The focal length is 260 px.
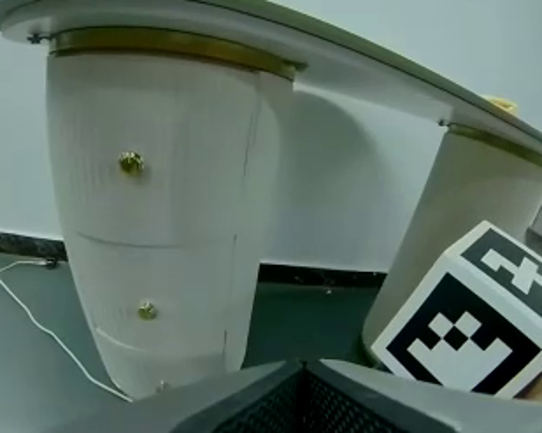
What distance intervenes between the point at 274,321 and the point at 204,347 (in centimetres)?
43.2

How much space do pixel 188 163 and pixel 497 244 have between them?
296 mm

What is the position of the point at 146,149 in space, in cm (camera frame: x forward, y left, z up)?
(27.4, 13.6, 7.3)

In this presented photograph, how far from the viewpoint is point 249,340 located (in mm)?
769

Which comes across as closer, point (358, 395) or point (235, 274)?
point (358, 395)

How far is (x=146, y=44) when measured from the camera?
0.229 meters

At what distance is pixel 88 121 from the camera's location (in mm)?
256

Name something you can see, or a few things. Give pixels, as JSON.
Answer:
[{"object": "cable", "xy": [21, 297]}]

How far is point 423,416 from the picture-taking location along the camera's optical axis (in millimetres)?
54

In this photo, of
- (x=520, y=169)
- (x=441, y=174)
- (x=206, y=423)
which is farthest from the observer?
(x=441, y=174)

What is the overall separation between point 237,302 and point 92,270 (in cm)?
25.6

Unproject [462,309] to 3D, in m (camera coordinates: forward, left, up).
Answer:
(0.086, -0.077, -0.037)

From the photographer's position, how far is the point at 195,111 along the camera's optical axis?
0.909ft

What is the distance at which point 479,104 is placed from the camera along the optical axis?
0.285m

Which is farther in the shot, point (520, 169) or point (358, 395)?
point (520, 169)

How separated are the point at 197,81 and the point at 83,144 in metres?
0.147

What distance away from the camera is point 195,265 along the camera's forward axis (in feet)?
1.218

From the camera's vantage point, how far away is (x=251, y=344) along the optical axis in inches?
29.89
